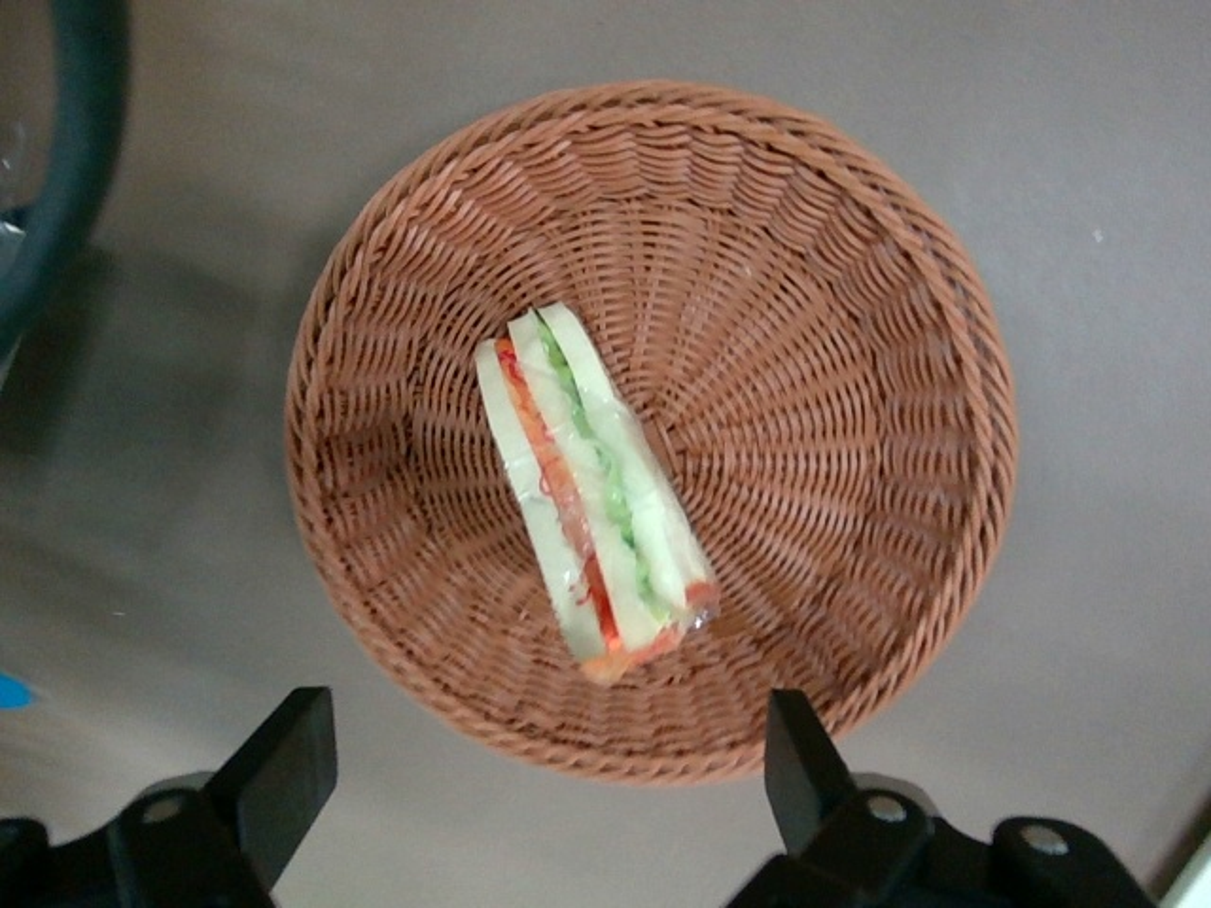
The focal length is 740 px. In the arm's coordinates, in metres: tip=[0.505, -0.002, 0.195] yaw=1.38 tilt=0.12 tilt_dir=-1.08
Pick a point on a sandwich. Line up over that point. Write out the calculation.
Sandwich: pixel (591, 496)
Spot straight below the gripper: (595, 561)
Offset right in the image ≈ -0.003 m
Offset up in the image ≈ 0.018 m
Image right, in the arm's axes = (cos(yaw), sin(yaw)) = (cos(1.38), sin(1.38)) = (0.190, 0.982)
Image up, in the arm's axes = (-sin(yaw), cos(yaw)) = (-0.982, 0.190)
Move = offset right × image right + offset up × image up = -0.003 × (0.190, 0.982) + 0.018 × (-0.982, 0.190) = (-0.018, 0.000) m
Goal = tip + move = (0.505, -0.002) + (-0.018, 0.000) = (0.487, -0.002) m
Length of the move = √((-0.018)² + 0.000²) = 0.018 m
Lined up already (within 0.02 m)? 0.018 < 0.02, so yes
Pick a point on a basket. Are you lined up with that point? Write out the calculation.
Basket: pixel (852, 379)
Spot straight below the gripper: (595, 561)
Offset right in the image ≈ 0.102 m
Offset up in the image ≈ 0.048 m
Image right, in the arm's axes = (cos(yaw), sin(yaw)) = (cos(1.38), sin(1.38)) = (0.190, 0.982)
Image up, in the arm's axes = (-sin(yaw), cos(yaw)) = (-0.982, 0.190)
Move = offset right × image right + offset up × image up = 0.102 × (0.190, 0.982) + 0.048 × (-0.982, 0.190) = (-0.028, 0.109) m
Goal = tip + move = (0.505, -0.002) + (-0.028, 0.109) = (0.477, 0.107) m
Length of the move = √((-0.028)² + 0.109²) = 0.113 m
Lined up (within 0.02 m)? 0.113 ≥ 0.02, so no
